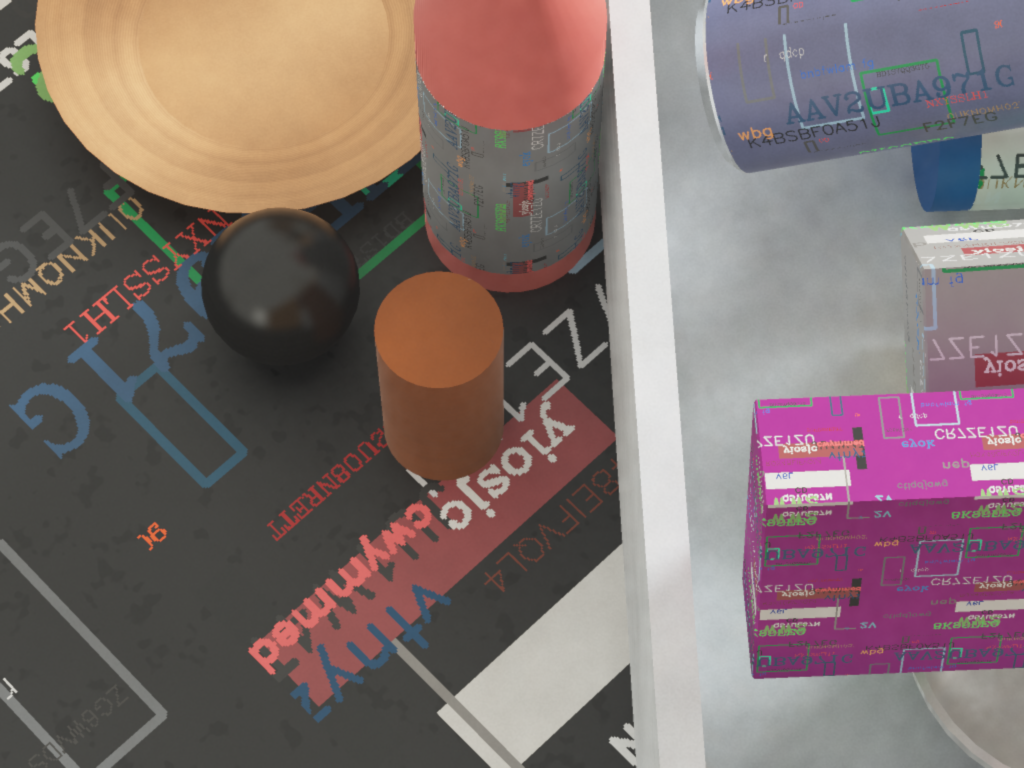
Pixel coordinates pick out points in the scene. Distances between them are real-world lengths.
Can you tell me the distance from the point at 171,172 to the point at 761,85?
0.754 ft

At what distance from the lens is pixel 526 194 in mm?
991

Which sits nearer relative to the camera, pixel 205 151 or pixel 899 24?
pixel 899 24

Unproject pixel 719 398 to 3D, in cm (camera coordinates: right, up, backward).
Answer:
(7.5, -0.5, -103.9)

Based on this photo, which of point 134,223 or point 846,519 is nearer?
point 846,519

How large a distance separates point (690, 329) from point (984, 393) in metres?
0.216

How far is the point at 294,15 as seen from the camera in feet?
3.623

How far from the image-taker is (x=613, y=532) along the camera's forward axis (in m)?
1.021

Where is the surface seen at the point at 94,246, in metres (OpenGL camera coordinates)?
(-0.155, 0.051, -1.068)

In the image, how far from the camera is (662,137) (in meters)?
1.083

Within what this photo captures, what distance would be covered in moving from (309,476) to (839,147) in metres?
0.222

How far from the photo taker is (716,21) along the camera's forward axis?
0.982 metres

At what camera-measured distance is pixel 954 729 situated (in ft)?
3.074

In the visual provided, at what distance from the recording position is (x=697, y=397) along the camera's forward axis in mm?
1039

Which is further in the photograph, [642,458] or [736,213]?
[736,213]

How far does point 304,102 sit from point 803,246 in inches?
7.72

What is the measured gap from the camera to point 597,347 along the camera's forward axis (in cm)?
105.1
